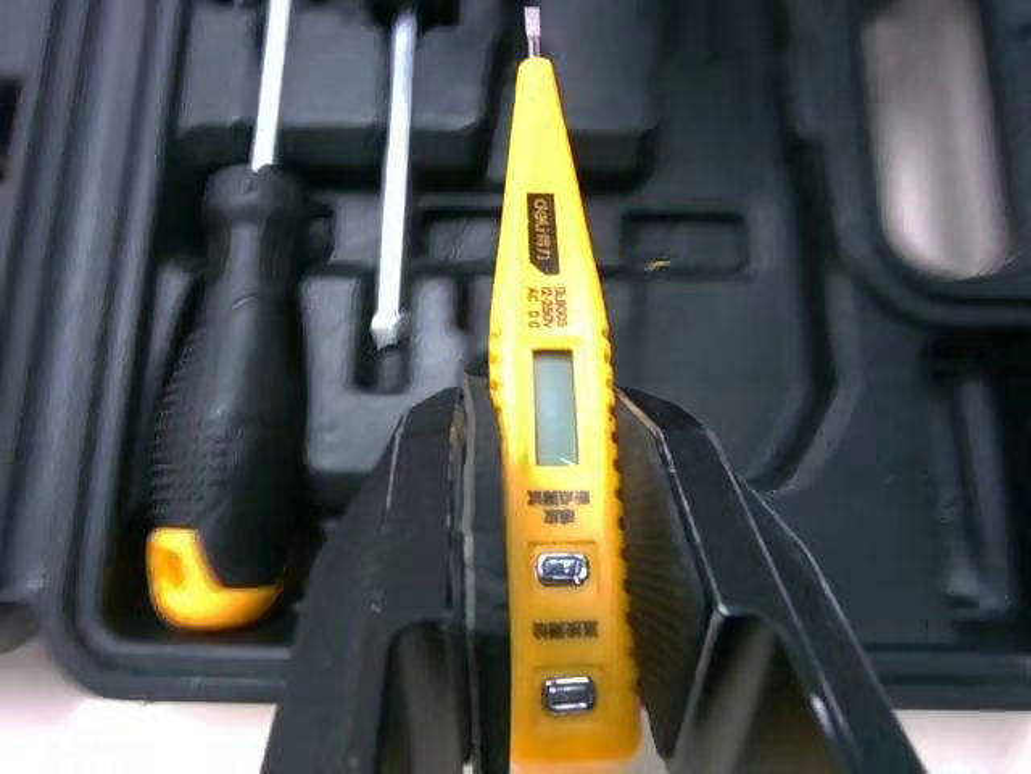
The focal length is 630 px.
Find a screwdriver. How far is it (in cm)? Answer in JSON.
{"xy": [227, 492], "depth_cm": 12.0}
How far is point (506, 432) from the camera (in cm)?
8.4
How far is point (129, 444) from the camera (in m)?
0.126
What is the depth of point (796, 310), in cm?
13.9
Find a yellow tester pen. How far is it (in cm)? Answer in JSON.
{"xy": [574, 676], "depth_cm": 7.5}
